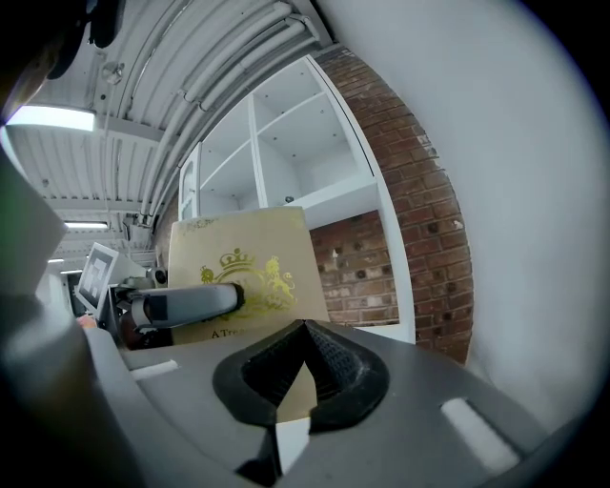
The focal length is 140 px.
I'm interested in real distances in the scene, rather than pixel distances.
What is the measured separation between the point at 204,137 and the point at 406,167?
5.900ft

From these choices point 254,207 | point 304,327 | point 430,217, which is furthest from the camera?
point 254,207

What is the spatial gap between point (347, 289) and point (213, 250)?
1.853 ft

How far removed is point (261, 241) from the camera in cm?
14.0

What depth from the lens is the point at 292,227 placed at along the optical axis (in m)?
0.15

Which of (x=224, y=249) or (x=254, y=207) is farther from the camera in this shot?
(x=254, y=207)

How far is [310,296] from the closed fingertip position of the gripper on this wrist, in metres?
0.03

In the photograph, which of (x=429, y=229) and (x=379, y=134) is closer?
(x=429, y=229)

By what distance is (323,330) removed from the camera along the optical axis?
88 mm

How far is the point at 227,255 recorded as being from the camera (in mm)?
127

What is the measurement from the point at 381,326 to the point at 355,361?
0.56 meters

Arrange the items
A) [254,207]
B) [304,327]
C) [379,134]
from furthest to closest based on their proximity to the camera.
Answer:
[254,207] > [379,134] > [304,327]

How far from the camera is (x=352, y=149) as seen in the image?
0.41 m

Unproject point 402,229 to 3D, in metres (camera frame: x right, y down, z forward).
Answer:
(0.368, -0.063, 0.481)

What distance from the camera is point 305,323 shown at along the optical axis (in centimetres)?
10.1

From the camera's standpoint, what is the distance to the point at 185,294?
0.09 m

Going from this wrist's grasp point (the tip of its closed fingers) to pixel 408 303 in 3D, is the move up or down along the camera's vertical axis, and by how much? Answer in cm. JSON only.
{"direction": "down", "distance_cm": 5.9}

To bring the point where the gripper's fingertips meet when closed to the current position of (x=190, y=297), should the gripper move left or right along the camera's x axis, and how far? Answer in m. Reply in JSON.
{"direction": "left", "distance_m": 0.083}

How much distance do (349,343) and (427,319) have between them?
63.2 cm

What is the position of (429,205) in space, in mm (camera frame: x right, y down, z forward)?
(462, -151, 428)

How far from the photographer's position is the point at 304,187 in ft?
1.95

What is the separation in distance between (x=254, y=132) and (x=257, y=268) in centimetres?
52.2

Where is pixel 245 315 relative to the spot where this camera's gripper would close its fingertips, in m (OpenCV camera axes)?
(-0.045, 0.008, 0.007)

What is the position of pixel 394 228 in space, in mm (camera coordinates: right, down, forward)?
(170, -34, 248)

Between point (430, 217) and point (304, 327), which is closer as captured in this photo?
point (304, 327)

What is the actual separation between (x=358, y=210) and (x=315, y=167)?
28.8 centimetres

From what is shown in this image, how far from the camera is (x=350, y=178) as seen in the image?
280 millimetres
